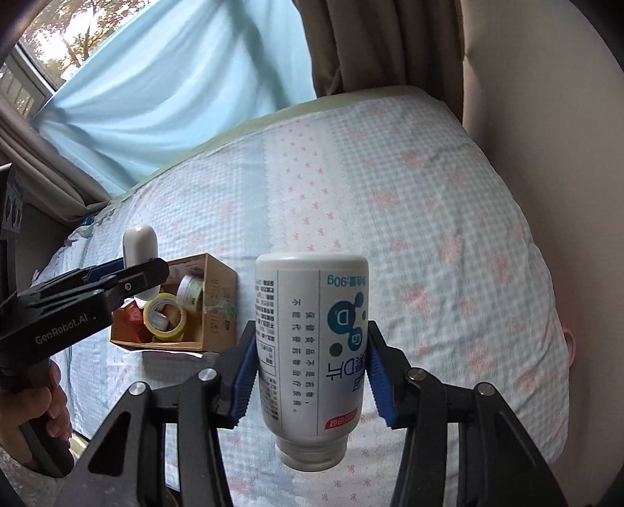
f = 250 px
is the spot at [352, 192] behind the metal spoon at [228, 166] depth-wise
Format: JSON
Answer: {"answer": null}
is there a white bottle here
Format: JSON
Answer: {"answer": true}
